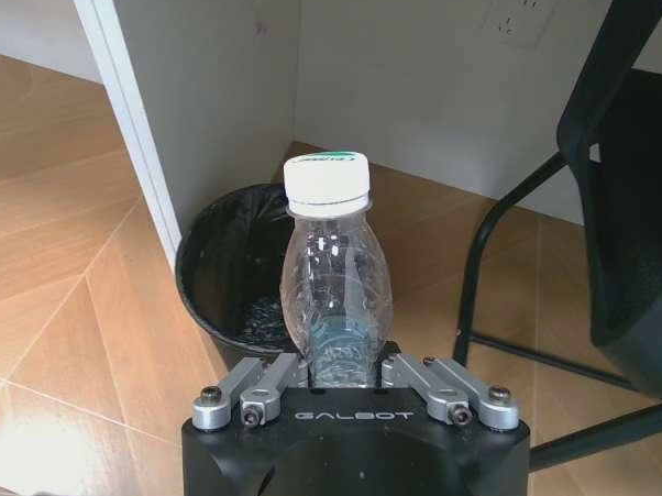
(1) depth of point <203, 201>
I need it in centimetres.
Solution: roughly 60.1 centimetres
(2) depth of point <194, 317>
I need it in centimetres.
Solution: roughly 45.1 centimetres
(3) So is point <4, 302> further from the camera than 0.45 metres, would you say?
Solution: yep
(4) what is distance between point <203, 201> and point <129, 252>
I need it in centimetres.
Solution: roughly 29.4 centimetres
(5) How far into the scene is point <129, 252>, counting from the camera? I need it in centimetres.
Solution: roughly 80.0 centimetres
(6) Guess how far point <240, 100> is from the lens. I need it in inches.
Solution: roughly 24.4 inches
